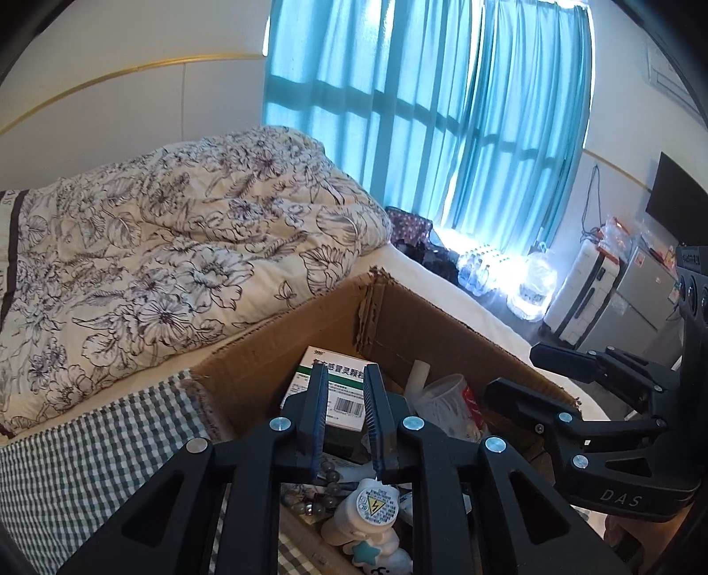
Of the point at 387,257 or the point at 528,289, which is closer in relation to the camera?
the point at 387,257

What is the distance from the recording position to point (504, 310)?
1533mm

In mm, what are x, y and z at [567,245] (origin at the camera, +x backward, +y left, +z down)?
(-1299, -1460, -380)

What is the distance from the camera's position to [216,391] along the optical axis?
0.668 feet

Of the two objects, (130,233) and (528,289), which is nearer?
(130,233)

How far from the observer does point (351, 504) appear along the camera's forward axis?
0.160 meters

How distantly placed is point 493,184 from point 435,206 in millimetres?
520

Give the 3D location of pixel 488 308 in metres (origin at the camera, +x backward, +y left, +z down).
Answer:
(-1.562, -0.925, 0.029)

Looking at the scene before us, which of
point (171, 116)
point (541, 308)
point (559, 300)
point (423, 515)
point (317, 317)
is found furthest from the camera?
point (541, 308)

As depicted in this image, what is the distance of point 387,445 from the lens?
6.8 centimetres

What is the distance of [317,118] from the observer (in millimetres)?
1094

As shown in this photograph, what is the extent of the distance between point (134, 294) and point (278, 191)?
0.350 metres

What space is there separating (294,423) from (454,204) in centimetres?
234.3

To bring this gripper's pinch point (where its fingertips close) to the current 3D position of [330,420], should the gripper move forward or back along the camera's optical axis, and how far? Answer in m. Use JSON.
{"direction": "forward", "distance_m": 0.089}

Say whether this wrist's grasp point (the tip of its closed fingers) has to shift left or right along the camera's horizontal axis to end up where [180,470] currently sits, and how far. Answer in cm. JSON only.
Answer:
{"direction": "left", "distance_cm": 4.2}

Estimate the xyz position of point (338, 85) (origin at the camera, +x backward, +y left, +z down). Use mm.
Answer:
(-1020, 24, -1066)

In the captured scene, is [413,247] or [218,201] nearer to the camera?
[218,201]

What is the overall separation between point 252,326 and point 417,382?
258 mm

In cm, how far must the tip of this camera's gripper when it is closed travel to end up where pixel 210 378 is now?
12.5

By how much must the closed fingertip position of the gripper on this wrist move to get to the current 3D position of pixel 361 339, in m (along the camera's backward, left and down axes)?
(-0.227, -0.024, 0.013)

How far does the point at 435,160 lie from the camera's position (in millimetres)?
1725

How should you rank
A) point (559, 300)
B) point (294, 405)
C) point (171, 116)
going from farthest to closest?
1. point (559, 300)
2. point (171, 116)
3. point (294, 405)

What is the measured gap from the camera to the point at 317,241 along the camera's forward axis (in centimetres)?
44.0

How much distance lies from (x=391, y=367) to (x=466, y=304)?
0.814ft

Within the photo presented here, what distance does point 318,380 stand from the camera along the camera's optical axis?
0.100m

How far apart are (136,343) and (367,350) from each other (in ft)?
1.079

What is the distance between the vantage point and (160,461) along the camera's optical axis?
0.235 metres
